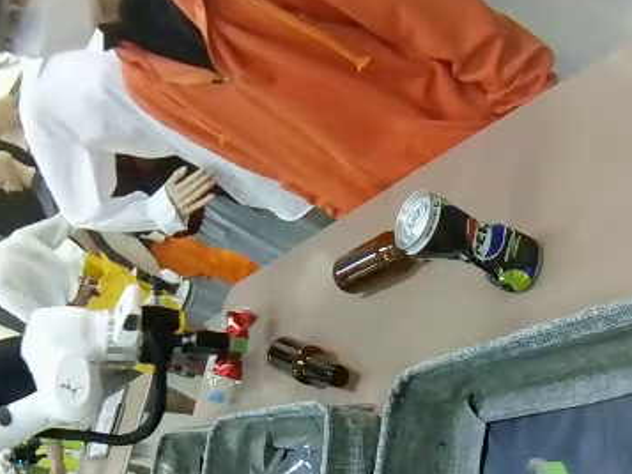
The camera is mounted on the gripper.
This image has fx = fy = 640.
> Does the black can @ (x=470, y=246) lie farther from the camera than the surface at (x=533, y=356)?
Yes
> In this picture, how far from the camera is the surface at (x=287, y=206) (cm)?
It's 136cm away.
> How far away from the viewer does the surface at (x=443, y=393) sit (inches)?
Looks like 21in.
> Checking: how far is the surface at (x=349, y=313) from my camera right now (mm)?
Close to 860mm.
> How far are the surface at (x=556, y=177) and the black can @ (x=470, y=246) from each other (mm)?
About 134mm, straight-line.
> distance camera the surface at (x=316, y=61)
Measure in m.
That's 0.81m.
